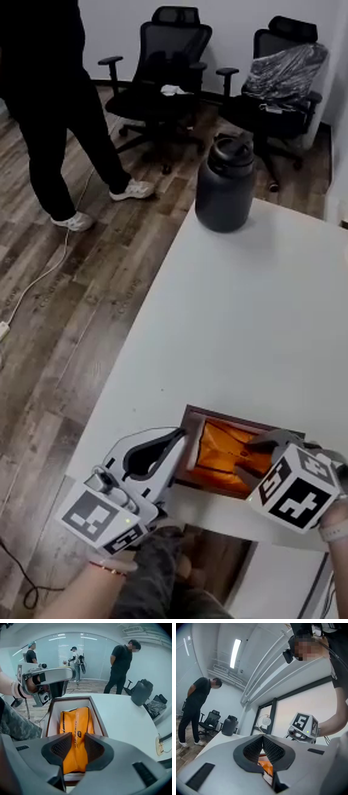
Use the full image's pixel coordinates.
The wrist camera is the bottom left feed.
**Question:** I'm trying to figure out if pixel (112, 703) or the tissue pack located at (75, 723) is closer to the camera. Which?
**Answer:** Closer: the tissue pack located at (75, 723)

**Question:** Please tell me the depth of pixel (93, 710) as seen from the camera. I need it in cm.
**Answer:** Pixel (93, 710) sits about 14.1 centimeters away.

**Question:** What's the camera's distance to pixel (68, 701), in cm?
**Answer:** Depth: 14.8 centimeters.

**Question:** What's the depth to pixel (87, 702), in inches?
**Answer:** 6.6 inches, roughly.

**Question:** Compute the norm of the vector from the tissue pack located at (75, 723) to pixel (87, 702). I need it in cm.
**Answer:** 8.3 centimeters or so.

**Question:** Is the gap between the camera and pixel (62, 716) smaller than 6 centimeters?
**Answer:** No.

